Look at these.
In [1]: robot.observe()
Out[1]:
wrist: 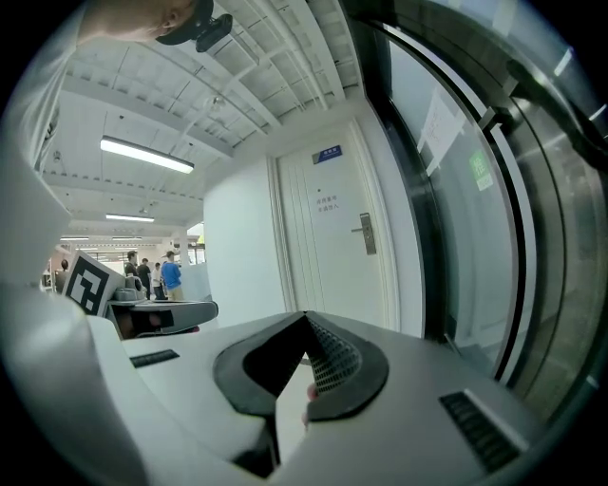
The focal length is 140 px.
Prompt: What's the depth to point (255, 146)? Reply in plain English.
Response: The camera is 5.2 ft from point (255, 146).

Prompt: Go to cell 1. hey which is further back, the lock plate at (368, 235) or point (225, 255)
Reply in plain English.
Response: Probably point (225, 255).

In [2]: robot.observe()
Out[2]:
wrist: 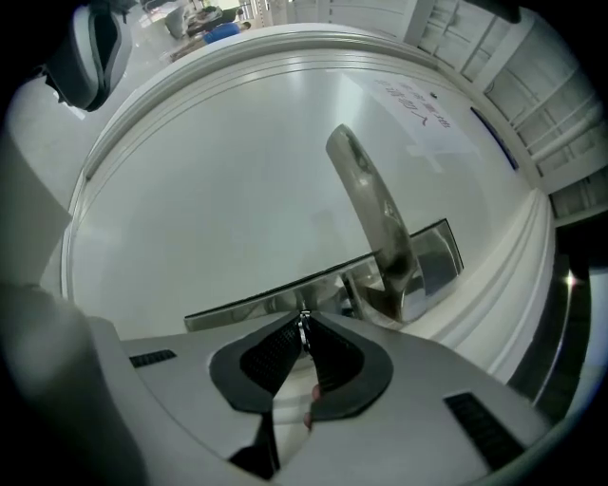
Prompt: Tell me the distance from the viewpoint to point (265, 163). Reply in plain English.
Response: Approximately 0.5 ft.

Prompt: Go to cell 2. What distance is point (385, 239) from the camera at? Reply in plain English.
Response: Roughly 0.2 ft.

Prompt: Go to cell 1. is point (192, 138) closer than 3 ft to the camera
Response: no

